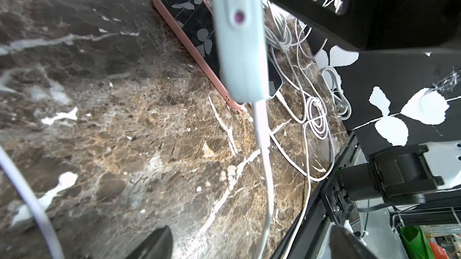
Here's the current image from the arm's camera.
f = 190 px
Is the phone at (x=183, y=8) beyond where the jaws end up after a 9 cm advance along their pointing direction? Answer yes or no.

yes

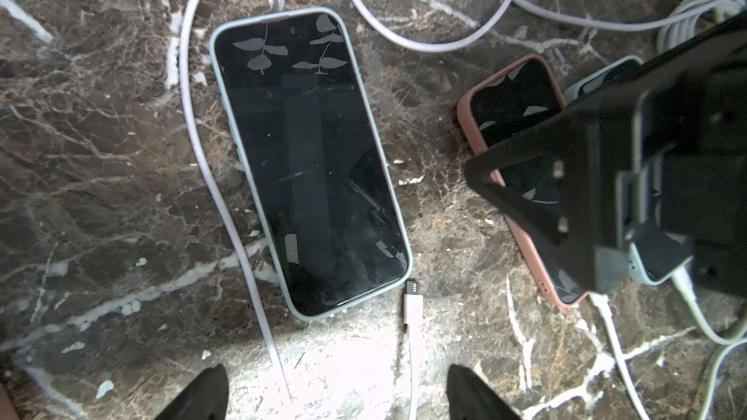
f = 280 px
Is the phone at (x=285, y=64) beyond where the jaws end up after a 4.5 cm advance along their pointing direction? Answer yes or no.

yes

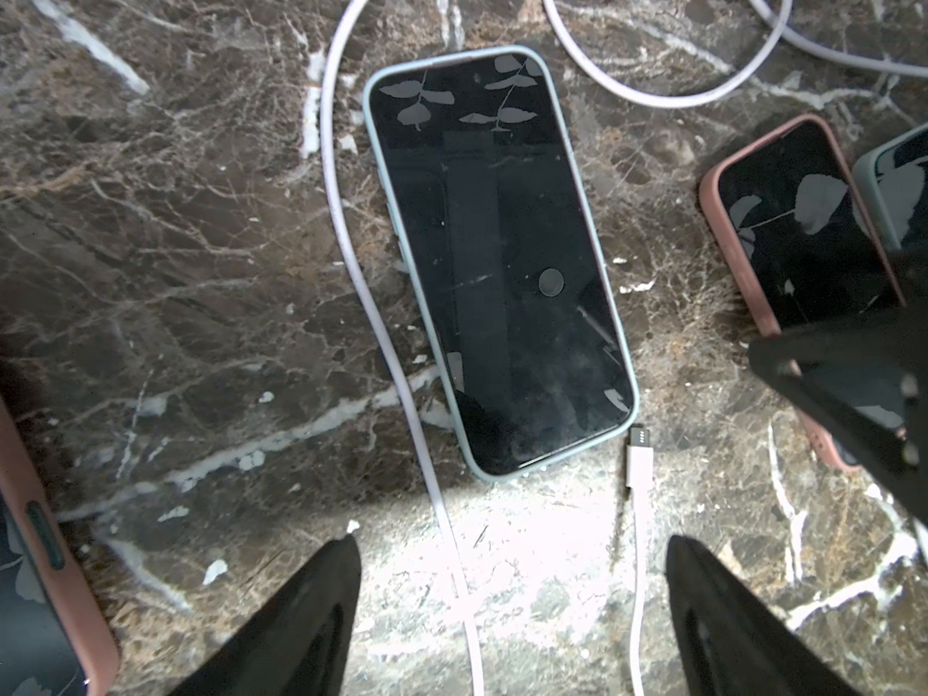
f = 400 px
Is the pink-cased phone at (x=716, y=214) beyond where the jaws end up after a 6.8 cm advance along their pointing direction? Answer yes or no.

yes

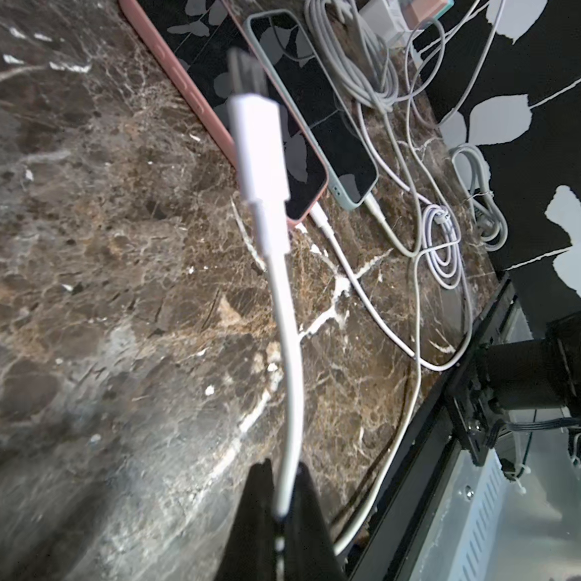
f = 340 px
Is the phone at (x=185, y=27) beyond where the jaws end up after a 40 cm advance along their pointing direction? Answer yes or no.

no

